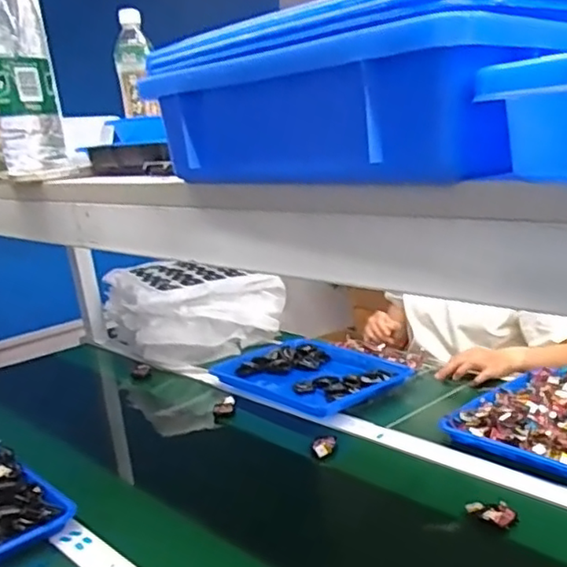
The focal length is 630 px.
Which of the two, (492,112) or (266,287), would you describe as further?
(266,287)

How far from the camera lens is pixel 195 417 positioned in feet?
4.289

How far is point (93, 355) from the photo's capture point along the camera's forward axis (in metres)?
1.554

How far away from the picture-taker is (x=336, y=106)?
30.7 centimetres

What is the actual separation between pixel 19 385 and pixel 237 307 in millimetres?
548

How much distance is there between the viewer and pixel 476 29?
0.256 meters

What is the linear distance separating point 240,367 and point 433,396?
36.2 cm

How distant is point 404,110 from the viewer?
28.2cm

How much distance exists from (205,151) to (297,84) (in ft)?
0.325

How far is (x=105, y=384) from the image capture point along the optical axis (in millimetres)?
1508

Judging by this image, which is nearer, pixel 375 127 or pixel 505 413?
pixel 375 127

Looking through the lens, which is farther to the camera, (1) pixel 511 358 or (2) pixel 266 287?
(2) pixel 266 287

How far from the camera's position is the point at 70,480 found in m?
1.040

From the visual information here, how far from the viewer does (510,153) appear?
265mm

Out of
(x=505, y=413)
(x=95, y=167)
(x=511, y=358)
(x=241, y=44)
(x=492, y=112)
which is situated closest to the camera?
(x=492, y=112)

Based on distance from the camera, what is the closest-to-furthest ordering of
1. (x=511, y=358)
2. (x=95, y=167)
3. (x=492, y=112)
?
(x=492, y=112) → (x=95, y=167) → (x=511, y=358)

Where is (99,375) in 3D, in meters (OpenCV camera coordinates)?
(-0.448, 0.231, 1.550)

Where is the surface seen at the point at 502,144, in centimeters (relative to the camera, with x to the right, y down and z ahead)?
(9.1, -5.7, 26.6)

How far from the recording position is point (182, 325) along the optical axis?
1287mm

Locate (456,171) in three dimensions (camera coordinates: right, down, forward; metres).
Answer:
(0.076, -0.048, 0.279)

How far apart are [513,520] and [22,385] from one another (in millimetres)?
1168

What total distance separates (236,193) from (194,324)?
3.019 ft

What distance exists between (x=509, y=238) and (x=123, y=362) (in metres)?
1.322
